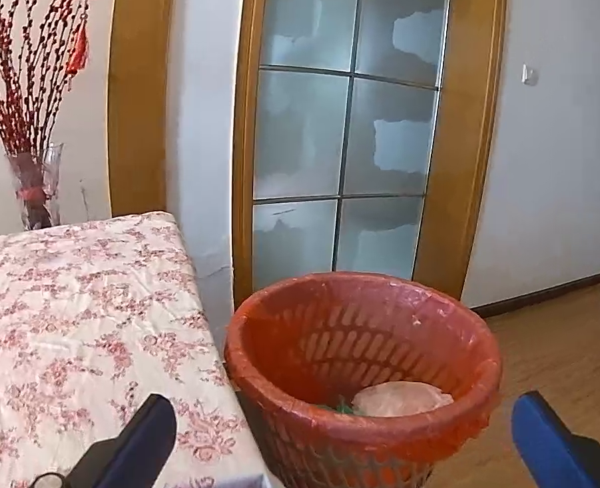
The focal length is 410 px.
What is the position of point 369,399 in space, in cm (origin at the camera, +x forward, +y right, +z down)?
(49.7, 8.8, 20.1)

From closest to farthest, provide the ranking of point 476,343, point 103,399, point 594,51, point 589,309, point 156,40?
1. point 103,399
2. point 476,343
3. point 156,40
4. point 594,51
5. point 589,309

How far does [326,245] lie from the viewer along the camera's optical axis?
1790mm

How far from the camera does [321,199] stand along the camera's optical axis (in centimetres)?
170.2

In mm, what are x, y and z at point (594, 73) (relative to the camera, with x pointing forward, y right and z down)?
(1687, 1572, -1002)

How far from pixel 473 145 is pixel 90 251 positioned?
1.498m

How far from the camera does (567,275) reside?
2202 millimetres

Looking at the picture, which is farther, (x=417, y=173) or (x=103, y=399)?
(x=417, y=173)

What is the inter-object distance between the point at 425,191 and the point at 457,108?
0.442 meters

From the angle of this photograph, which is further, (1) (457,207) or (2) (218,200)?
(1) (457,207)

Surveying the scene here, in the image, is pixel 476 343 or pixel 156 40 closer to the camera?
pixel 476 343

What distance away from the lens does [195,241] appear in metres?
1.234

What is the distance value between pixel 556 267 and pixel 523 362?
83.9cm

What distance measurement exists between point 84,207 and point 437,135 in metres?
1.476

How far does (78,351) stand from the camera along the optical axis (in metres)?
0.339

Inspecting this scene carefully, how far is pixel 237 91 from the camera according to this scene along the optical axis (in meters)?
1.116

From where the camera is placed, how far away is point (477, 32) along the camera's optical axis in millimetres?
1440

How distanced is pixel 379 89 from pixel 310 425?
5.154 ft

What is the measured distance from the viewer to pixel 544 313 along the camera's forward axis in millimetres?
2024

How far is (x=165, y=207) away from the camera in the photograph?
115.1 centimetres

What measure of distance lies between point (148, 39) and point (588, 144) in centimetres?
221.0

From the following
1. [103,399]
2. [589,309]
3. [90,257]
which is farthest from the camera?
[589,309]

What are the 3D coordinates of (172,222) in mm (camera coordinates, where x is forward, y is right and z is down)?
(710, -230, -42)
